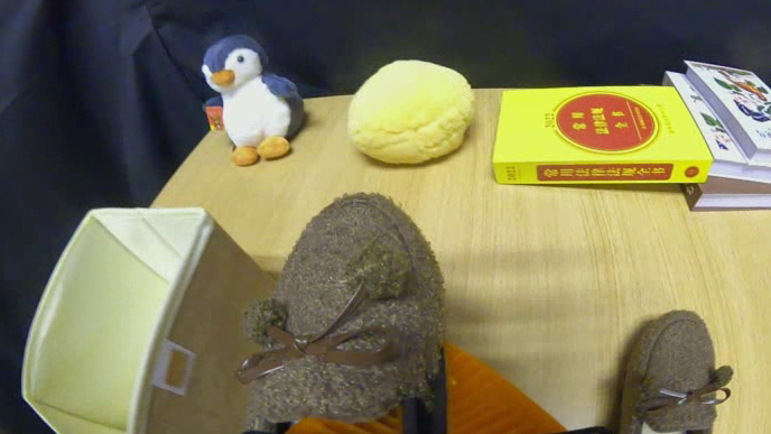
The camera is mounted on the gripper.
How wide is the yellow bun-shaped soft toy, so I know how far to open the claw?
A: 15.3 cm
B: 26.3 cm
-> A
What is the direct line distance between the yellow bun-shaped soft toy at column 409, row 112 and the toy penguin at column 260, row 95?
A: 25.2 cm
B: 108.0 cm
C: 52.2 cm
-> A
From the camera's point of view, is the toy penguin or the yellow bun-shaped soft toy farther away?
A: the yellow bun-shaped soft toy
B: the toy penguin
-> B
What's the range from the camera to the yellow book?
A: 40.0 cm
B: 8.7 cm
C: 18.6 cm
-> A
